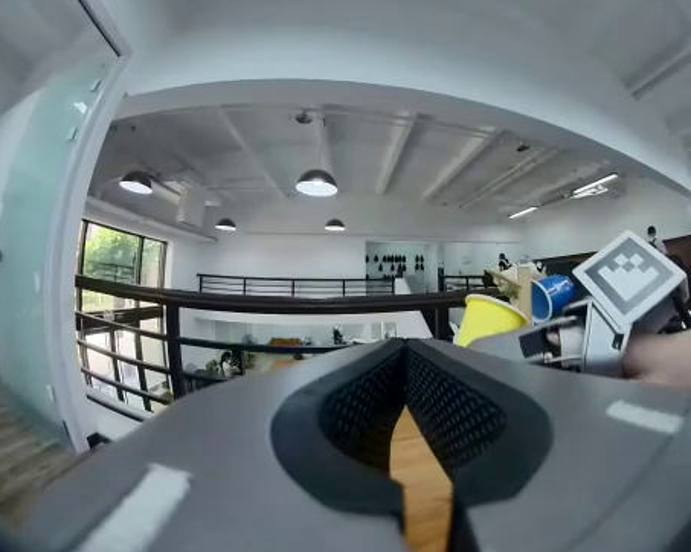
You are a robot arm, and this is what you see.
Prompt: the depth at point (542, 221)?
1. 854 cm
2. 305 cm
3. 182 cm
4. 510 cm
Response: 4

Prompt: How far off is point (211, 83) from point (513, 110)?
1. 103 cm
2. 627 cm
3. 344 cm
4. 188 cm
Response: 4

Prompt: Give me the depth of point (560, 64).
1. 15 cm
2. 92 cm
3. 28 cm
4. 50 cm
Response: 2

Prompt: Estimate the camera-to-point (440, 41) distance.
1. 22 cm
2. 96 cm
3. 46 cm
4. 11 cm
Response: 2

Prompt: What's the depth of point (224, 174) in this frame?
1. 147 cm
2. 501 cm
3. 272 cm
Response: 2

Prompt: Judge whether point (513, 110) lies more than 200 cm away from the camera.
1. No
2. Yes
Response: 1

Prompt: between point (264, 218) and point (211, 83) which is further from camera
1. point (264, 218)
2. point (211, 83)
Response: 1

